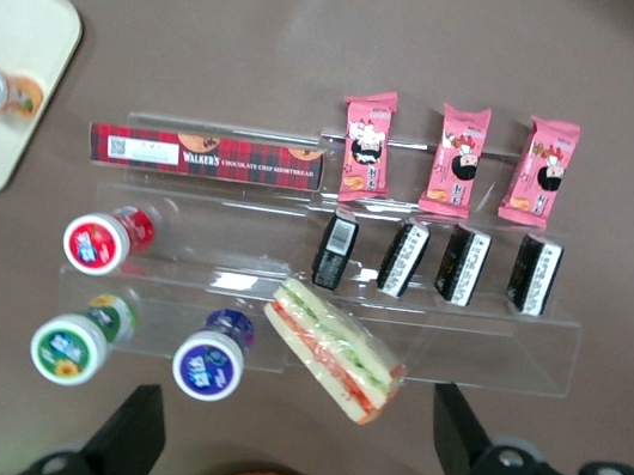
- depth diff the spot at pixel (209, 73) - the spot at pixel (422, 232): 4.9 inches
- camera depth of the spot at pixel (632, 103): 21.5 inches
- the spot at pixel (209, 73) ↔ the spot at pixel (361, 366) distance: 15.6 inches
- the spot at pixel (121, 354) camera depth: 24.8 inches
